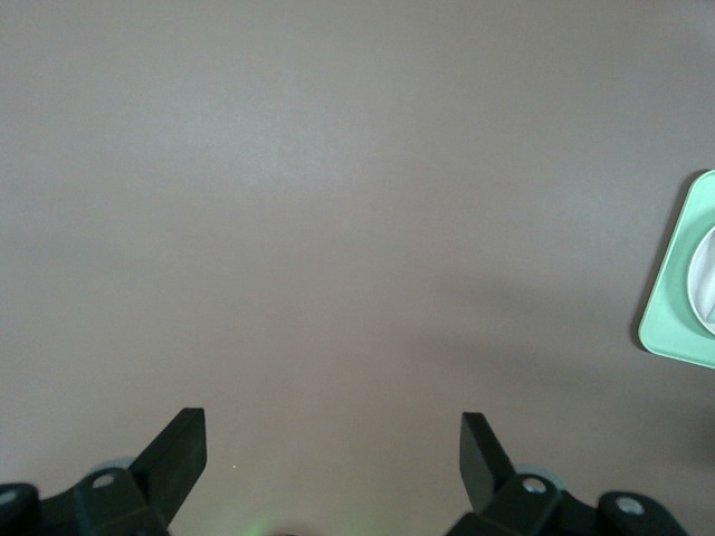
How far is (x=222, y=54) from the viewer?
60.2 centimetres

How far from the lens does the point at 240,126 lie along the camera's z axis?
24.20 inches

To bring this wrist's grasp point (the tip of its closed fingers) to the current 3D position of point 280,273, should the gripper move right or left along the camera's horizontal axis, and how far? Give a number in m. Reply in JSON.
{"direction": "left", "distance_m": 0.108}

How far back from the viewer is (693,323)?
0.608 metres

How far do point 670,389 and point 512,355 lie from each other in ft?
0.778

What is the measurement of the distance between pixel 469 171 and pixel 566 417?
0.394m

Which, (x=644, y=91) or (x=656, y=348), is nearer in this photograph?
(x=644, y=91)

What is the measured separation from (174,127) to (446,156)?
15.37 inches

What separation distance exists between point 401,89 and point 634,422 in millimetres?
593

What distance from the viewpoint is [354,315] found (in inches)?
25.35

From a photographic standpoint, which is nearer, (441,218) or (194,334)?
(441,218)

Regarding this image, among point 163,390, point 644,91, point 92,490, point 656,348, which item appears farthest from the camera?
point 163,390

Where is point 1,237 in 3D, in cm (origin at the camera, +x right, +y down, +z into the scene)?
(-55.2, -5.5, 66.0)

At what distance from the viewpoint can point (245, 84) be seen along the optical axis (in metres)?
0.606

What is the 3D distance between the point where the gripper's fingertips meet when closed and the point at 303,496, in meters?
0.611

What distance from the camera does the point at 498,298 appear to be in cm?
62.7

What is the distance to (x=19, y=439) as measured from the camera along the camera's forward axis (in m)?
0.709

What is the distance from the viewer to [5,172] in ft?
2.116

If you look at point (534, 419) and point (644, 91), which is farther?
point (534, 419)

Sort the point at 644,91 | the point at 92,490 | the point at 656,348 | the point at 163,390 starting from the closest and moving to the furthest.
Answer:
the point at 92,490 < the point at 644,91 < the point at 656,348 < the point at 163,390

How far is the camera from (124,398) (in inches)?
27.05

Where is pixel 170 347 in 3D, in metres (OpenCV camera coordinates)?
(-0.296, 0.117, 0.670)

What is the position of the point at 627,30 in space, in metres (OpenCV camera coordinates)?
(0.351, -0.319, 0.565)

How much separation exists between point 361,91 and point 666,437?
67.6 cm

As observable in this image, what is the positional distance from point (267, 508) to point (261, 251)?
419 millimetres

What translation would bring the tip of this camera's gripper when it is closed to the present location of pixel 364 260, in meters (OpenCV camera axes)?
(0.016, -0.080, 0.467)

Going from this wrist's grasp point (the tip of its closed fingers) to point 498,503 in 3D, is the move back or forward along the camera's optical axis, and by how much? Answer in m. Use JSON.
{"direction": "back", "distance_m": 0.066}
